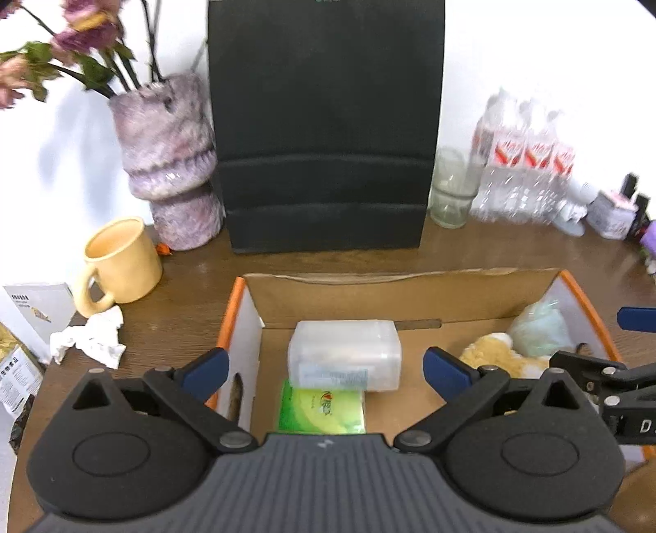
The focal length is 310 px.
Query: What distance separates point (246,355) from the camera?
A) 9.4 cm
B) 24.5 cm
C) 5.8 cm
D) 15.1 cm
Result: B)
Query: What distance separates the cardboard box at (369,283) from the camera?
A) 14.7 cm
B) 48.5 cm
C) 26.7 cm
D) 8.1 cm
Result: C)
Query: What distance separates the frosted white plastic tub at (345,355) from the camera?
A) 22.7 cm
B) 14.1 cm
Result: A)
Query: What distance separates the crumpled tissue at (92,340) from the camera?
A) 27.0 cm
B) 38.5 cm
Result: A)
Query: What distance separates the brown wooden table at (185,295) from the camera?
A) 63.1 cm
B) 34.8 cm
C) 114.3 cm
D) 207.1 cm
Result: B)
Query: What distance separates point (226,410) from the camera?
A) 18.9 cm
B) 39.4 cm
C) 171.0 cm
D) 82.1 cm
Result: A)
